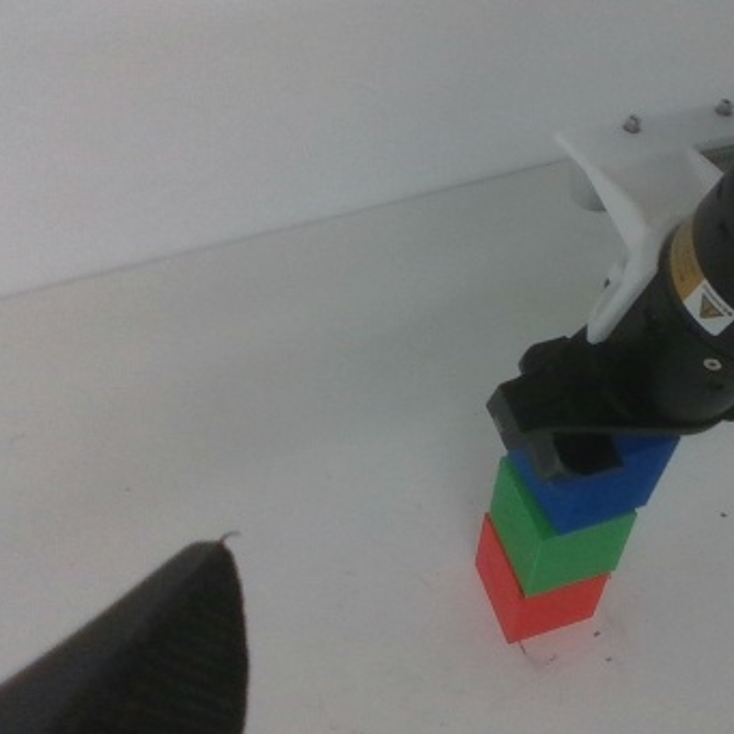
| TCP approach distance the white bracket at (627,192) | 22.4 cm |
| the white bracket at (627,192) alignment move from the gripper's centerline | 3.6 cm right; 0.7 cm up |
